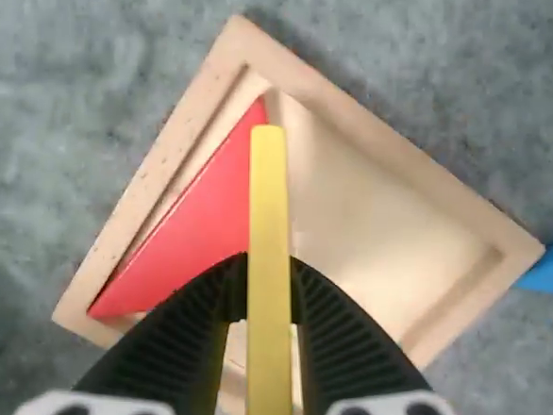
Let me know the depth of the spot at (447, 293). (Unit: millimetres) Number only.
155
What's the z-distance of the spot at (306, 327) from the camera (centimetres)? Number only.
10
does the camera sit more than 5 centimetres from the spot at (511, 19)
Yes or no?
Yes.
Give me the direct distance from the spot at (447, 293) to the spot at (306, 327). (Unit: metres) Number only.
0.08
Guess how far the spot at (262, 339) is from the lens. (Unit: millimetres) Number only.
103
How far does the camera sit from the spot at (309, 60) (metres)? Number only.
0.13
